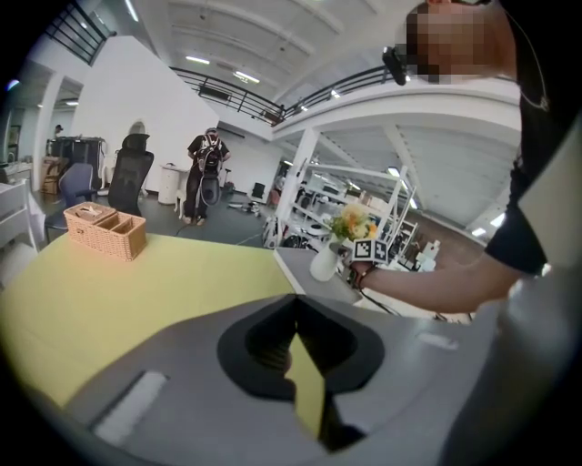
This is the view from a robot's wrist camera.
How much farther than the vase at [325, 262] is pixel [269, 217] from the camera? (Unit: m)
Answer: Approximately 1.93 m
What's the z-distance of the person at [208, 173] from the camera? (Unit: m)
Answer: Approximately 1.77 m
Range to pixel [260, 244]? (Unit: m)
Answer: Approximately 2.22 m
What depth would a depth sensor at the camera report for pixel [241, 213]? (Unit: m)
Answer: Approximately 3.33 m
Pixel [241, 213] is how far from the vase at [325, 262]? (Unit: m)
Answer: Approximately 3.19 m
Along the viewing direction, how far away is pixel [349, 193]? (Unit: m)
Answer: Approximately 2.05 m
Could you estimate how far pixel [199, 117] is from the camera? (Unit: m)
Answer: Approximately 1.99 m
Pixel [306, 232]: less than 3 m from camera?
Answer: Yes
